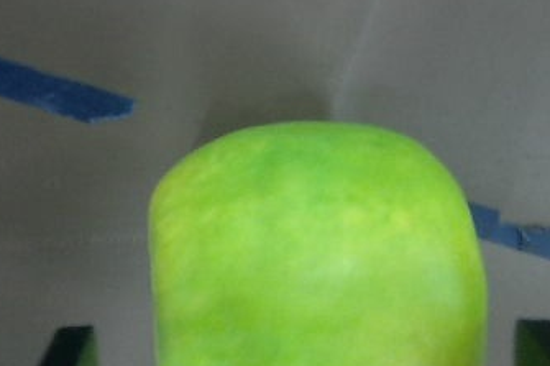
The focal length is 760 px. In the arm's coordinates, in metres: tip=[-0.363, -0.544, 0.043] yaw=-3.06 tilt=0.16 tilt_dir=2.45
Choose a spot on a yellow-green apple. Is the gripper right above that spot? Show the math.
Yellow-green apple: at (317, 317)
Where the gripper would land: (301, 346)
Offset right in the picture ≈ 0.001 m
Offset up in the picture ≈ 0.014 m
Picture right, in the arm's axes = (cos(yaw), sin(yaw)) = (cos(-3.06), sin(-3.06)) = (-0.997, -0.082)
Picture up, in the arm's axes = (-sin(yaw), cos(yaw)) = (0.082, -0.997)
Move = offset right × picture right + offset up × picture up = 0.001 × (-0.997, -0.082) + 0.014 × (0.082, -0.997) = (0.000, -0.014) m
Goal = tip + move = (-0.363, -0.544) + (0.000, -0.014) = (-0.363, -0.558) m
Distance to move = √(0.000² + (-0.014)²) = 0.014 m
Lined up (within 0.02 m)? 0.014 < 0.02, so yes
